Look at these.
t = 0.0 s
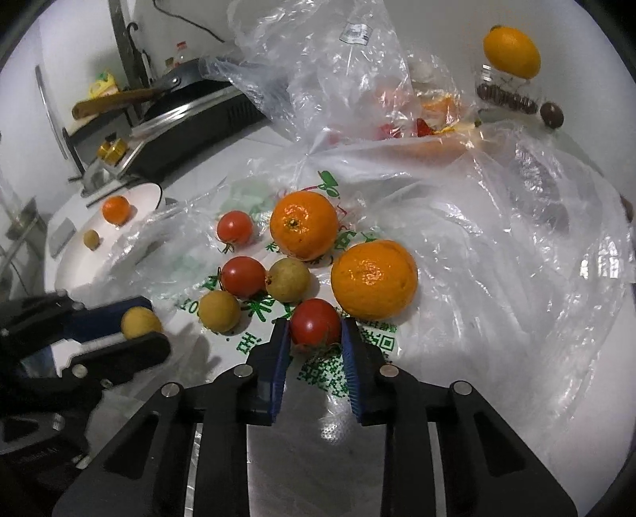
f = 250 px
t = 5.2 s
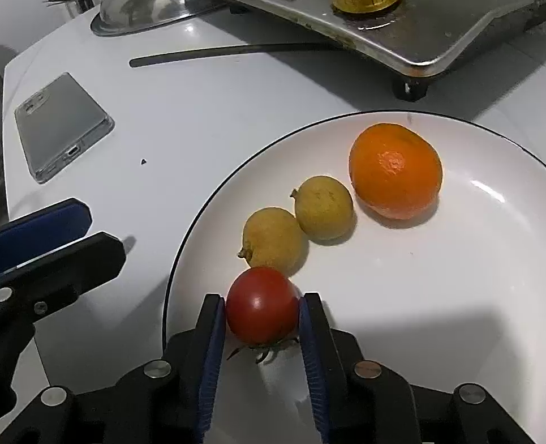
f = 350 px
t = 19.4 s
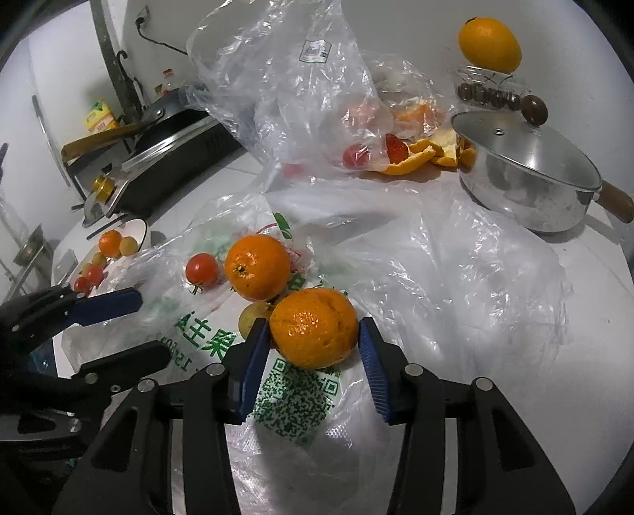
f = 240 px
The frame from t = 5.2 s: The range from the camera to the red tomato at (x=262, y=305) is 11 centimetres.
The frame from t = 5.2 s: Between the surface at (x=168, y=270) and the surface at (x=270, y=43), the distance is 21 centimetres.
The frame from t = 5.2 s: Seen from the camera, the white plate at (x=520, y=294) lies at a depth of 12 centimetres.
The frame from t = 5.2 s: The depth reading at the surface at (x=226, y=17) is 33 centimetres.
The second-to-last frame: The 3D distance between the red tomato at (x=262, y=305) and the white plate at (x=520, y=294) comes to 11 centimetres.
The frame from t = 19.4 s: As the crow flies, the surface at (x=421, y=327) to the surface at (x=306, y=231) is 9 centimetres.
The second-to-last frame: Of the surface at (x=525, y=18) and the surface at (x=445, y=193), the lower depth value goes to the surface at (x=445, y=193).
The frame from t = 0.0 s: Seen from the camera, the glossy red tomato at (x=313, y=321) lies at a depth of 11 centimetres.
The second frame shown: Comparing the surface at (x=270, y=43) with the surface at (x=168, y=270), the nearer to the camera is the surface at (x=168, y=270).
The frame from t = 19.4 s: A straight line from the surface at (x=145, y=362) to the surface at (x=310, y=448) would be 10 centimetres long.
